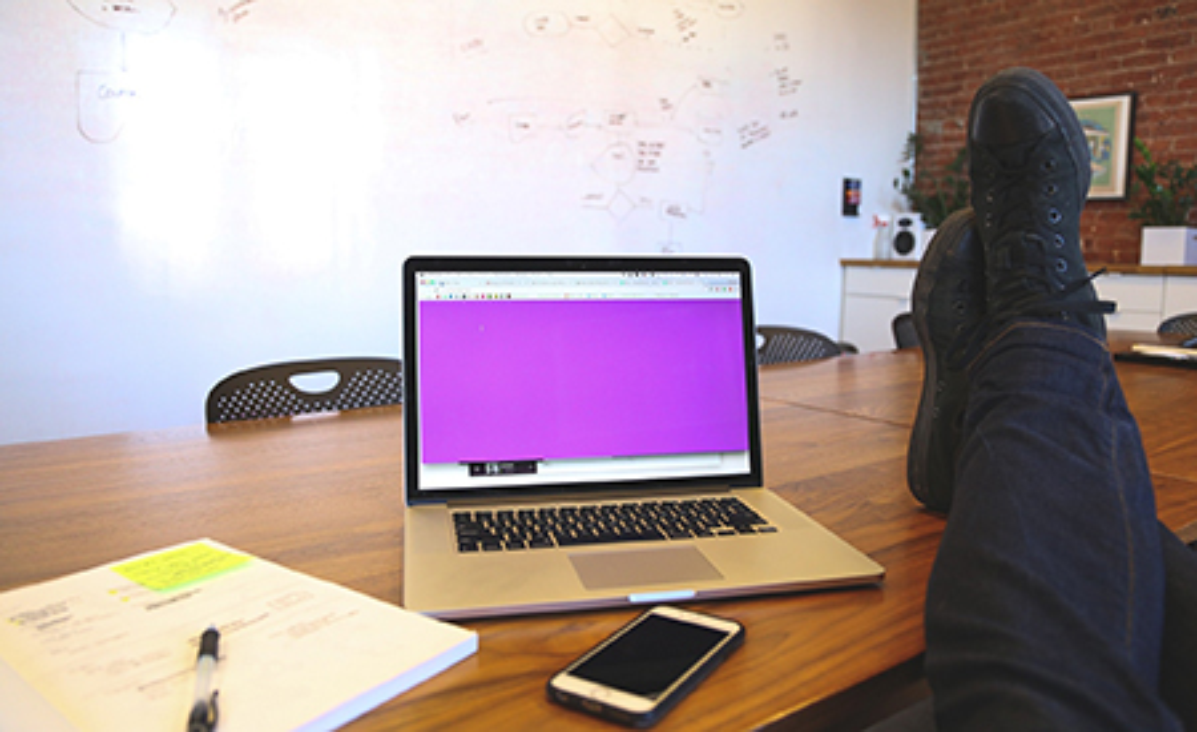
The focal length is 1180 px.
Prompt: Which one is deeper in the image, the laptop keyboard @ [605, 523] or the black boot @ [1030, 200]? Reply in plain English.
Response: The black boot, it's more distant.

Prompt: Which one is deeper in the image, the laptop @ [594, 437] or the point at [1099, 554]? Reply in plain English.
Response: The laptop @ [594, 437], it's more distant.

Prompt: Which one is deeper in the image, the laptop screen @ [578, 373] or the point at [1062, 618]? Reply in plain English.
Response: The laptop screen @ [578, 373], it's more distant.

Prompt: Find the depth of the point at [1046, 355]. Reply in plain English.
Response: Somewhere near 93.5 cm.

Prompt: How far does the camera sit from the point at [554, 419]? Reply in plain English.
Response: 102.5 cm, roughly.

